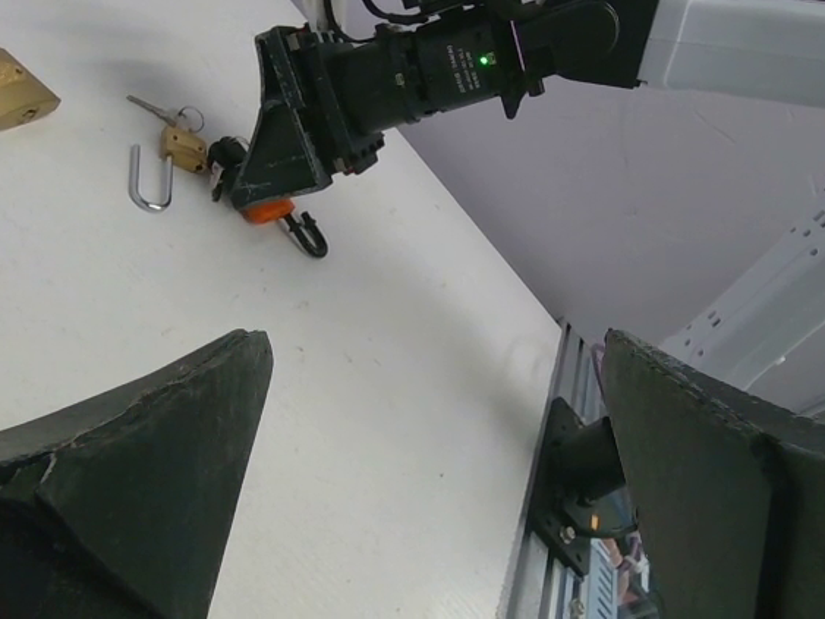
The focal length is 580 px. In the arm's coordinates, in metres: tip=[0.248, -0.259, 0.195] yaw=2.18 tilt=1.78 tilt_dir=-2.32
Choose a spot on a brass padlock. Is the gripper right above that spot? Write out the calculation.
Brass padlock: pixel (2, 97)
Going straight down, the gripper lands at: (112, 592)
Error right in the image ≈ -0.171 m
Error up in the image ≈ 0.181 m
Image right, in the arm's axes = (cos(yaw), sin(yaw)) = (cos(2.18), sin(2.18)) = (-0.572, 0.820)
Image up, in the arm's axes = (-sin(yaw), cos(yaw)) = (-0.820, -0.572)
Move = error right × image right + error up × image up = -0.171 × (-0.572, 0.820) + 0.181 × (-0.820, -0.572) = (-0.051, -0.244) m
Goal = tip + move = (0.248, -0.259) + (-0.051, -0.244) = (0.197, -0.503) m
Length of the move = √((-0.051)² + (-0.244)²) = 0.249 m
Lined up (within 0.02 m)? 0.249 ≥ 0.02, so no
